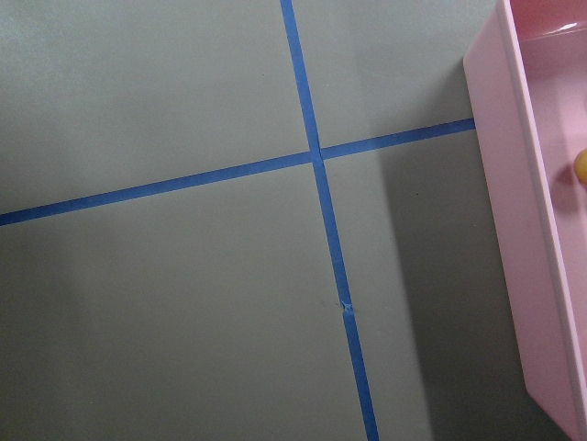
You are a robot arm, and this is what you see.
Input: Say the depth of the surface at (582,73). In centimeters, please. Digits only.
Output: 35.7
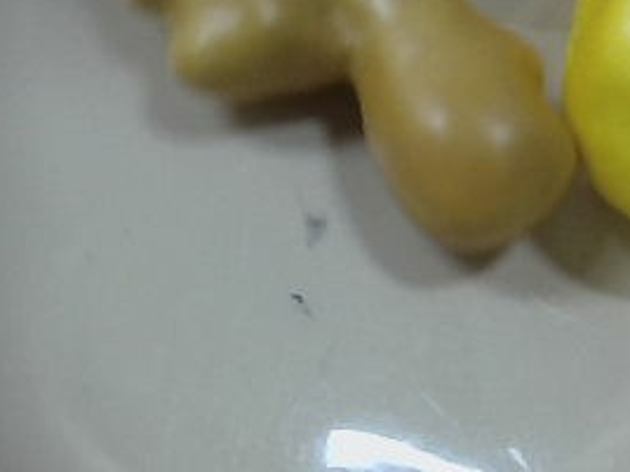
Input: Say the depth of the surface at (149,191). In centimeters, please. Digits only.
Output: 22.6
